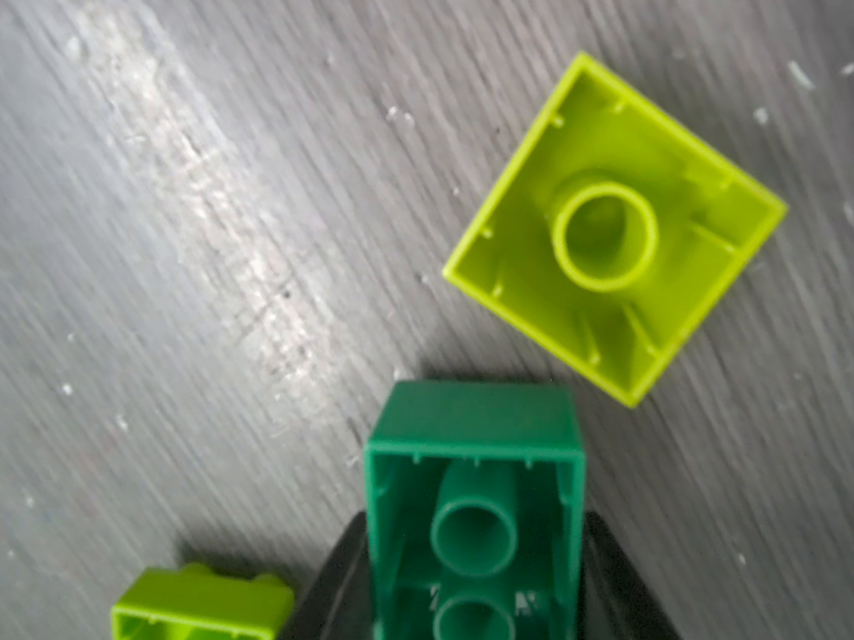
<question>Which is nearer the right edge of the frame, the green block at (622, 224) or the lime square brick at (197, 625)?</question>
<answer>The green block.</answer>
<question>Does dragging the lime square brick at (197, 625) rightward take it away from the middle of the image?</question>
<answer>No.</answer>
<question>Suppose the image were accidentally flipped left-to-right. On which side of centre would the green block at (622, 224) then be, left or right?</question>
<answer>Left.</answer>
